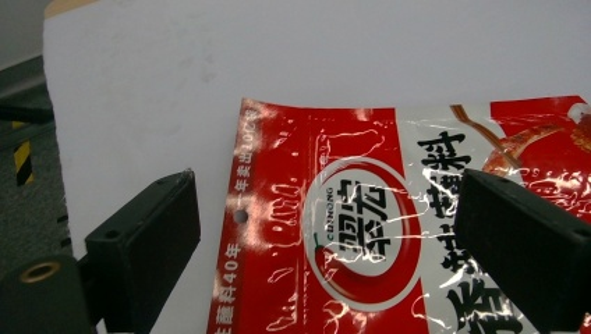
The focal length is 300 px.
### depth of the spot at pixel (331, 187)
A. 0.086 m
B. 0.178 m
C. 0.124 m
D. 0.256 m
B

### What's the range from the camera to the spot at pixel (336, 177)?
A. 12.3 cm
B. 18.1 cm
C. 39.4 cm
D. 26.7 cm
B

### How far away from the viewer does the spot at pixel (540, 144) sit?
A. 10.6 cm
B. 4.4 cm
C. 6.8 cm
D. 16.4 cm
D

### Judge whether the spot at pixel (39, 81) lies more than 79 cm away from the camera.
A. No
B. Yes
B

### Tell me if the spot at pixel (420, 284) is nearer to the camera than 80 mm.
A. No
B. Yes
A

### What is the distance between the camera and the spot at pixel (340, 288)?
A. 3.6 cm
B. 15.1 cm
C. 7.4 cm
B

